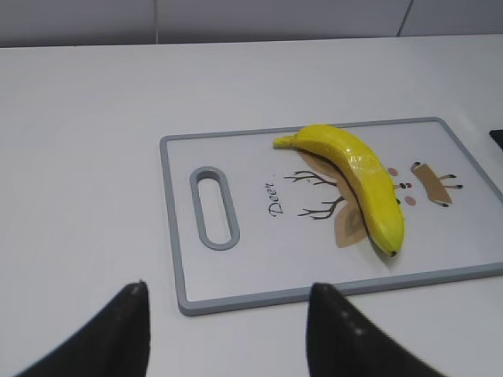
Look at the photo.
How far apart are the fingertips and the handle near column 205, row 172 (millimetres)? A rough figure will do. 363 millimetres away.
